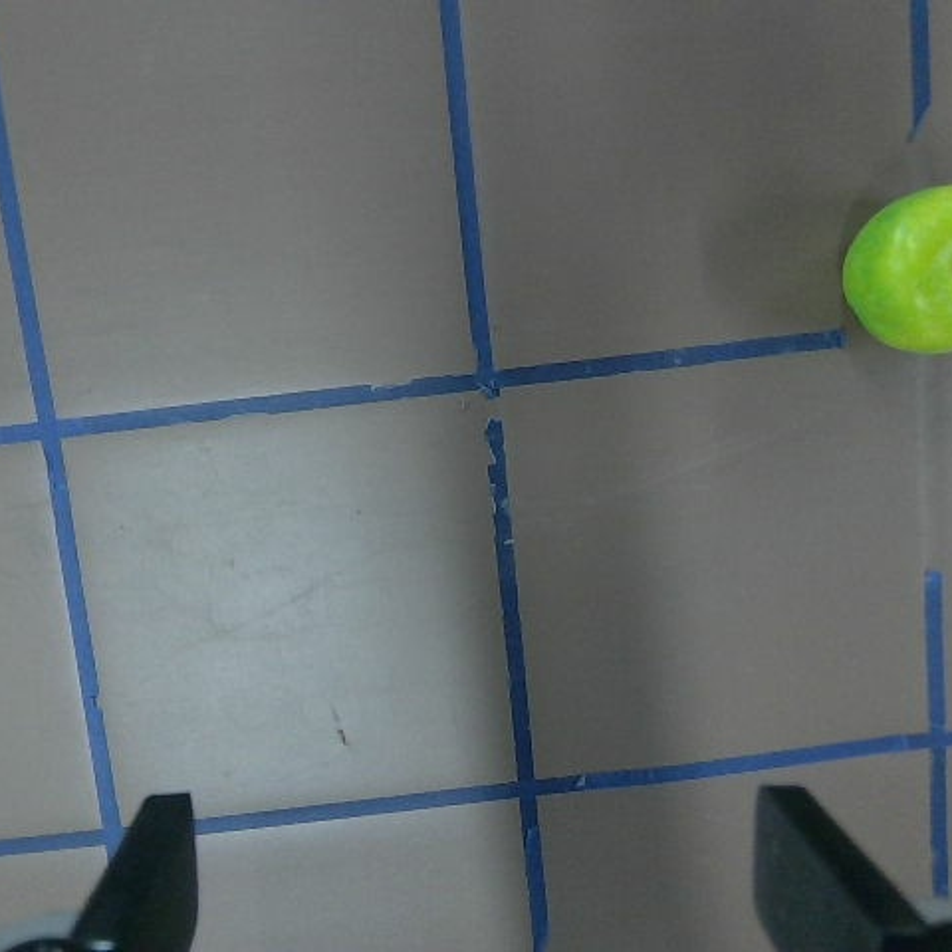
Query: For the green apple at [937, 262], what's the left/right correction for the gripper, in cm? No need to be exact. Tell me briefly.
Result: It's 24 centimeters to the right.
Query: In the wrist camera's image, what's the vertical gap between the green apple at [937, 262] and the gripper's pointing direction, in cm? No need to be exact. Tell me briefly.
Result: Go 13 centimeters up.
Query: The green apple at [937, 262] is how far from the camera, in cm? No need to be exact. Tell me briefly.
Result: Its depth is about 43 centimeters.
